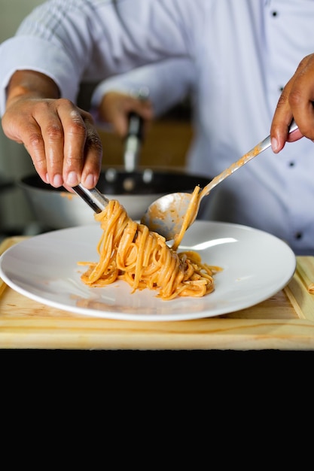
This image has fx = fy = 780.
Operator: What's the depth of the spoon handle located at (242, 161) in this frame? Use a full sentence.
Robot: The distance between the camera and the spoon handle located at (242, 161) comes out to 75.0 cm.
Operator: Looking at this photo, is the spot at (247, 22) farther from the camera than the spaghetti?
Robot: yep
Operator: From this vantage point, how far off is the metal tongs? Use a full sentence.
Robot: The scene depth at the metal tongs is 75.3 cm.
